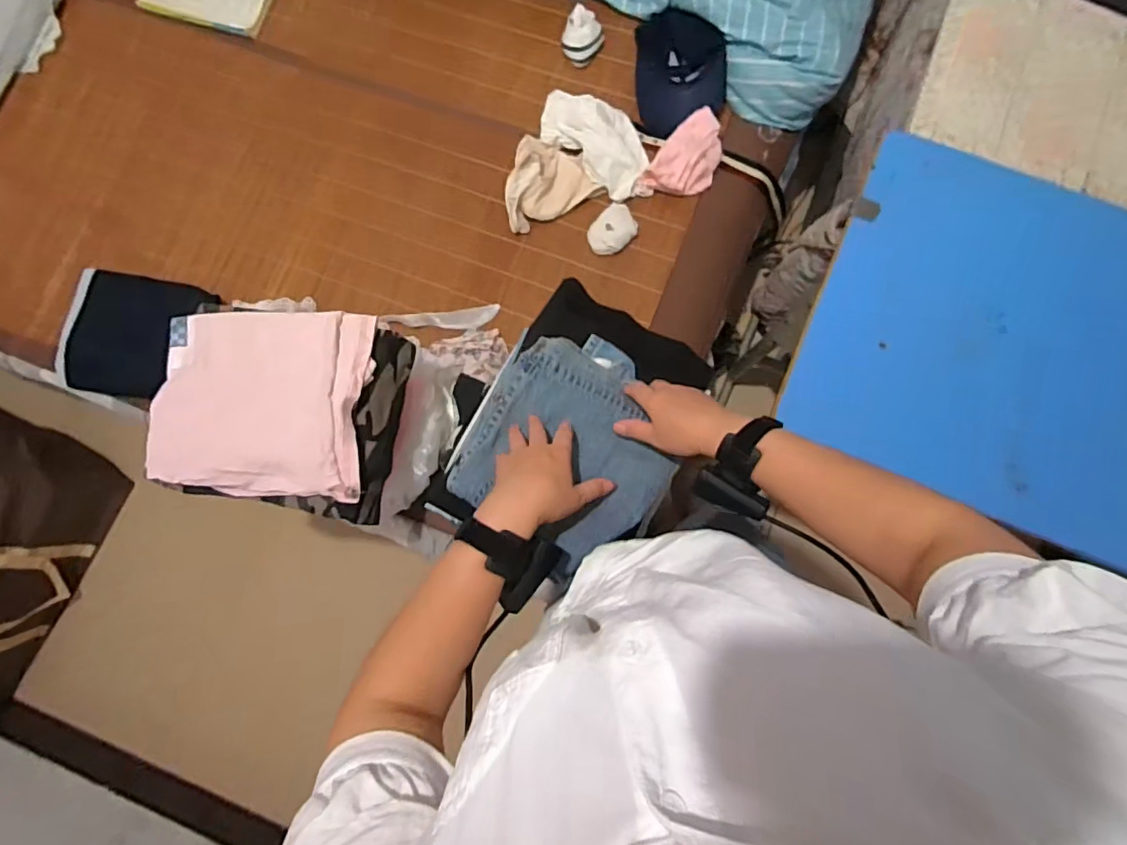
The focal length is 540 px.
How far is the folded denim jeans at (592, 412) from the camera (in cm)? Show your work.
Edges: (610, 343), (471, 508)
Real size ≈ 24.1 cm
Size in the image = √((610 - 471)² + (508 - 343)²) = 216 px
Depth = focal length · real size / size in the image = 540 · 24.1 / 216 = 60.2 cm
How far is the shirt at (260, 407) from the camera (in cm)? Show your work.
Edges: (151, 404), (355, 404)
Real size ≈ 27.2 cm
Size in the image = 355 - 151 = 204 px
Depth = focal length · real size / size in the image = 540 · 27.2 / 204 = 72.0 cm
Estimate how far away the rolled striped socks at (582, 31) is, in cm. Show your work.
Edges: (579, 2), (579, 66)
Real size ≈ 12.4 cm
Size in the image = 66 - 2 = 64 px
Depth = focal length · real size / size in the image = 540 · 12.4 / 64 = 104.6 cm
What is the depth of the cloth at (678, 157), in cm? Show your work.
Edges: (703, 107), (651, 193)
Real size ≈ 18.7 cm
Size in the image = √((703 - 651)² + (193 - 107)²) = 100 px
Depth = focal length · real size / size in the image = 540 · 18.7 / 100 = 101.0 cm
